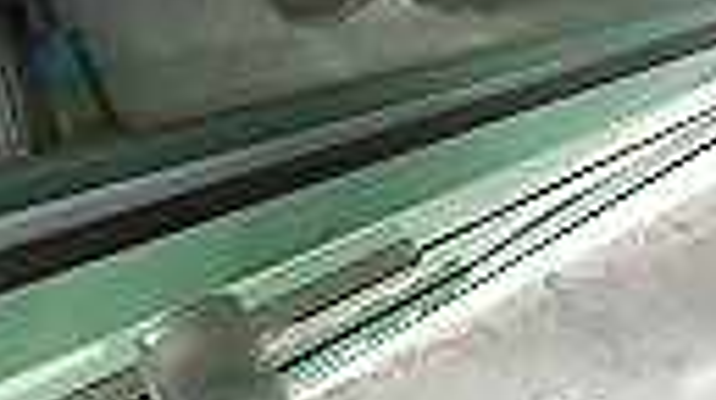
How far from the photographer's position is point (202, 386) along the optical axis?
0.157 meters

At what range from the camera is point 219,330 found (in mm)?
168

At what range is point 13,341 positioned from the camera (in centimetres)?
16.7

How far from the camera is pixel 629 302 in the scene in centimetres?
111.3

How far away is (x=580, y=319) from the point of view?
1207 millimetres

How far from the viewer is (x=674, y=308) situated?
1026 mm

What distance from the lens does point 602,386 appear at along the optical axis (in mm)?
1109

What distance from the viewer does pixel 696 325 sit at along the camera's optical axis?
3.237ft

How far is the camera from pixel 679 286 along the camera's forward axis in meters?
1.033

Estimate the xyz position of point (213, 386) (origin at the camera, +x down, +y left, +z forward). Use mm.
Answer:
(60, 46, 158)
